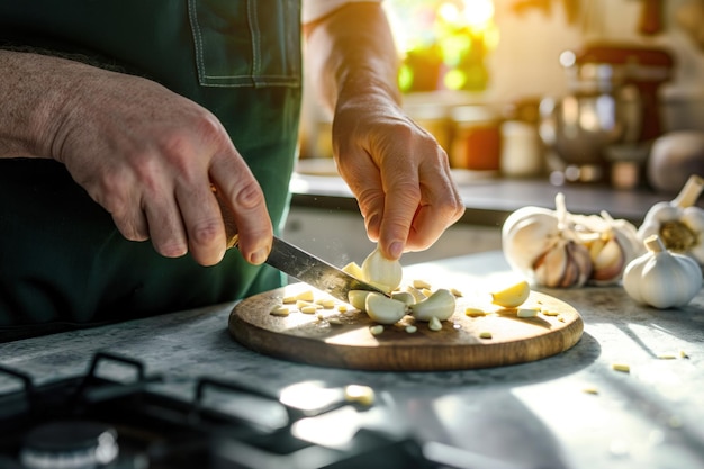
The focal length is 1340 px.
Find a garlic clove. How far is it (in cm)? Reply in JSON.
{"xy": [563, 265], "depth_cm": 124.8}
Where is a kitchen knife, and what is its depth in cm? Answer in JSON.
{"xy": [315, 270], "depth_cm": 108.2}
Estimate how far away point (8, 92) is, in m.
0.991
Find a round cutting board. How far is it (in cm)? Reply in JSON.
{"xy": [404, 344], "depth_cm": 96.0}
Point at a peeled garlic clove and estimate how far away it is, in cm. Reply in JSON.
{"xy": [434, 306], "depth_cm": 103.1}
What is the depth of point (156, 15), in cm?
113.6
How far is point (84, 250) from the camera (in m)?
1.123
